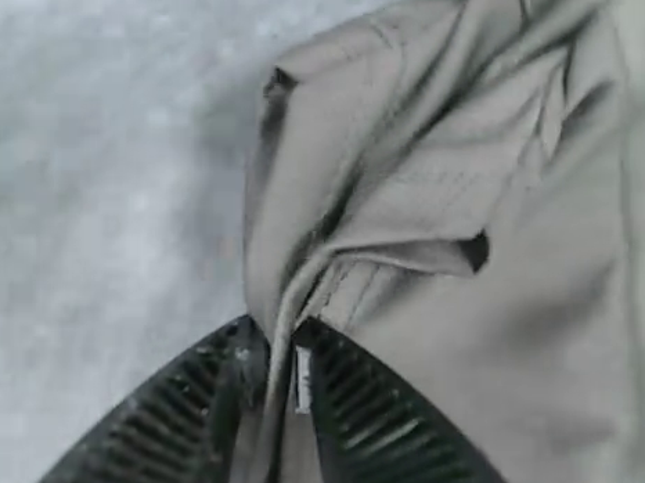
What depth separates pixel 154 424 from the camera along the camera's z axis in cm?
9.9

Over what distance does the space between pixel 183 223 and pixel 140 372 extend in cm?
5.1

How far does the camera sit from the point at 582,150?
16.3 cm

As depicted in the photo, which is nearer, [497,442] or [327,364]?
[327,364]

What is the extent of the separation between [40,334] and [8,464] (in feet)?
0.171

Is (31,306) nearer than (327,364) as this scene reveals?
No

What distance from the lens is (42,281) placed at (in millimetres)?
173

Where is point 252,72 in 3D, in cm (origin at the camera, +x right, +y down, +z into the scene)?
(-1.7, -4.1, 15.3)

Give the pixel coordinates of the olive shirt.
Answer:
[505, 204]

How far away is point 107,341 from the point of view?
18.2 cm

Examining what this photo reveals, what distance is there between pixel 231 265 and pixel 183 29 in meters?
0.062

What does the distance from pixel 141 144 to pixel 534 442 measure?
0.135m

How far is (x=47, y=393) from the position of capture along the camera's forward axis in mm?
189

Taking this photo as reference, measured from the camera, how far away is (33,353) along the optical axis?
7.20 inches

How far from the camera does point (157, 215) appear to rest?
16.6cm

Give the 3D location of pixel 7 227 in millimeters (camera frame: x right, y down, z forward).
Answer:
(-83, -4, 167)

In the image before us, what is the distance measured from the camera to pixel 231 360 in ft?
0.391
